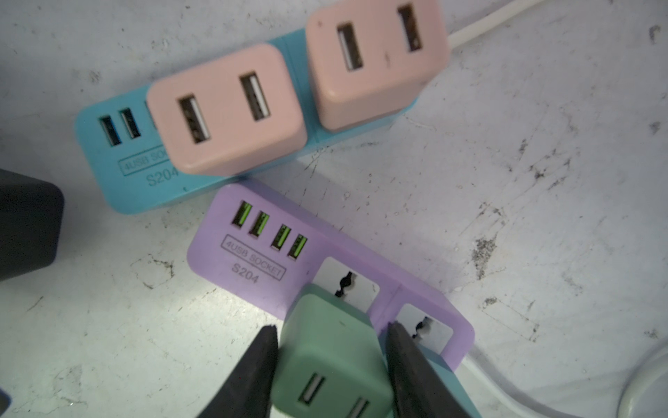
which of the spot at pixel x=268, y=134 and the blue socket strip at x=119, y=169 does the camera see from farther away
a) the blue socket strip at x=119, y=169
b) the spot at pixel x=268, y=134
a)
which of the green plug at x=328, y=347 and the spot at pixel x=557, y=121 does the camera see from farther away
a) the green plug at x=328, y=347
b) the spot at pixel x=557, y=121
b)
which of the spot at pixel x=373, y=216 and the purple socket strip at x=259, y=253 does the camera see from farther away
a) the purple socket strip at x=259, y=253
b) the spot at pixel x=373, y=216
b)
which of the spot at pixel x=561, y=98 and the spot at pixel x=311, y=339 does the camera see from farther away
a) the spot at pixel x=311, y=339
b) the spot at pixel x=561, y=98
b)
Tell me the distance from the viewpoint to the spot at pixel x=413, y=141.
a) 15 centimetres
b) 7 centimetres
a)
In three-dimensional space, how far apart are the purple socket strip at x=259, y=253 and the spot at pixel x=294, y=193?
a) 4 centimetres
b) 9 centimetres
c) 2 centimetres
a)
